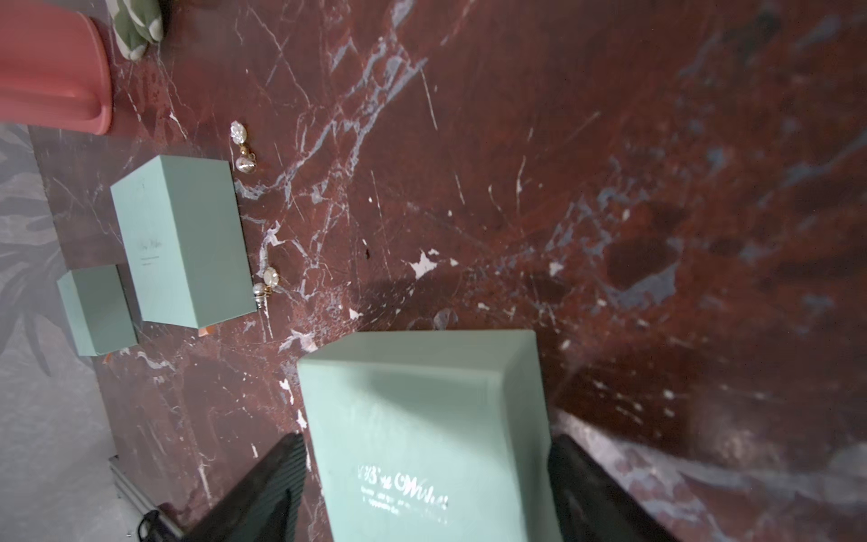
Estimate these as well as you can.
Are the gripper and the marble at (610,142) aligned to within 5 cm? No
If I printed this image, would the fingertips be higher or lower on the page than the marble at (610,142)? In the image, the fingertips appear lower than the marble at (610,142).
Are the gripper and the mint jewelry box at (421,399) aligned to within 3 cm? Yes
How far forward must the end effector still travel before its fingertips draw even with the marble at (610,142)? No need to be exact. Around 3 cm forward.
